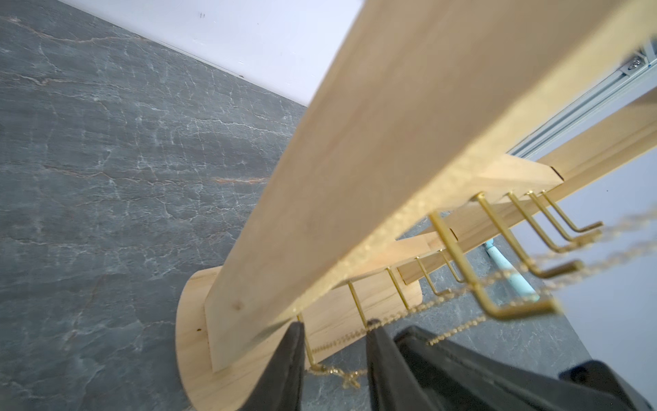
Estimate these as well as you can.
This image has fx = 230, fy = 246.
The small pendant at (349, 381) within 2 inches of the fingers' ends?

no

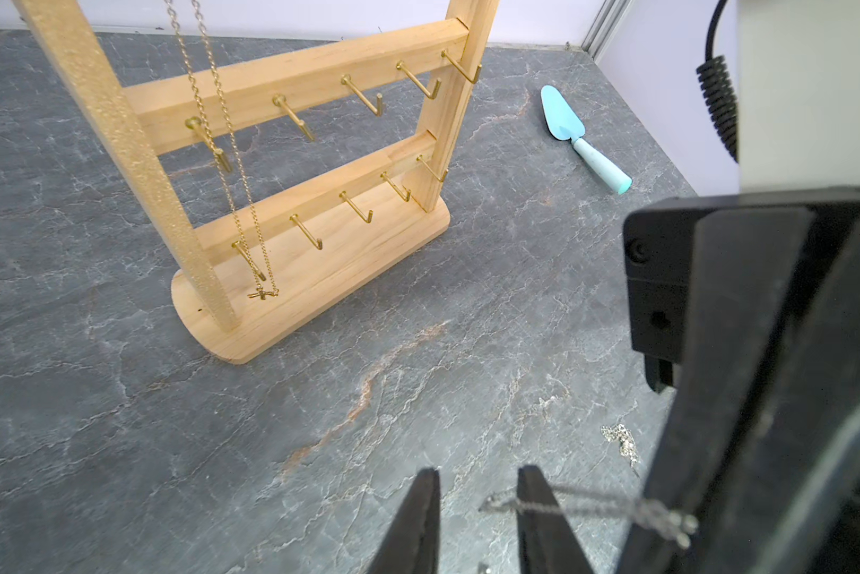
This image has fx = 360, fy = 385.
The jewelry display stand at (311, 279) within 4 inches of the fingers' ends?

no

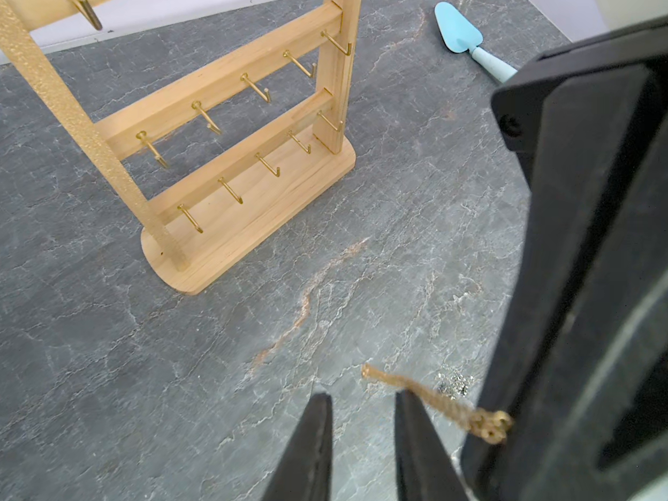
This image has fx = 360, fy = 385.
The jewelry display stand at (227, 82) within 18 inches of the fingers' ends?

yes

